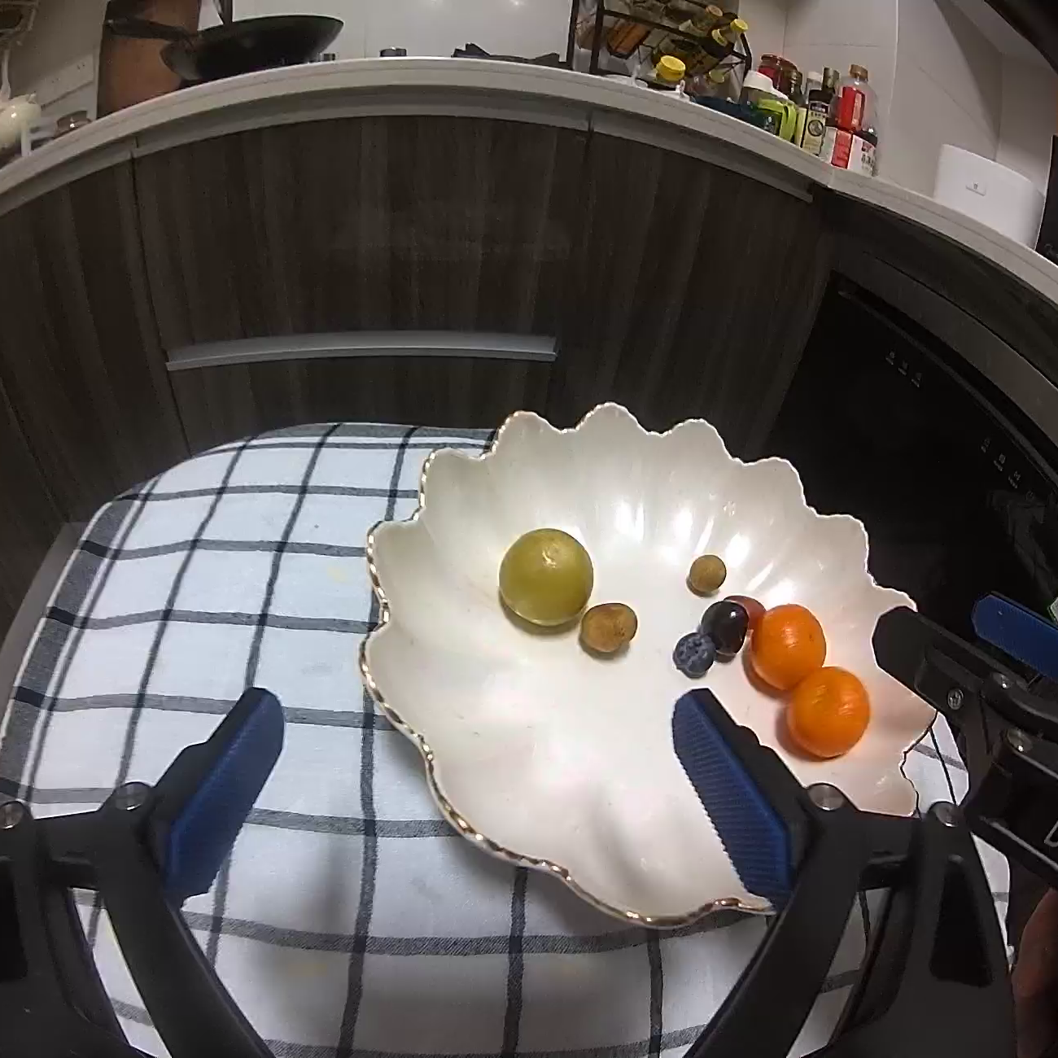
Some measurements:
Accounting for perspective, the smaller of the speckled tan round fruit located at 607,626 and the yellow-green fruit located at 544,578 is the speckled tan round fruit.
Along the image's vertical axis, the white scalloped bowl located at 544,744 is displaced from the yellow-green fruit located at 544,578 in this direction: down.
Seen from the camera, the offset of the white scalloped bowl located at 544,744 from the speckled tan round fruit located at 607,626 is 32 mm left, 51 mm down and 21 mm back.
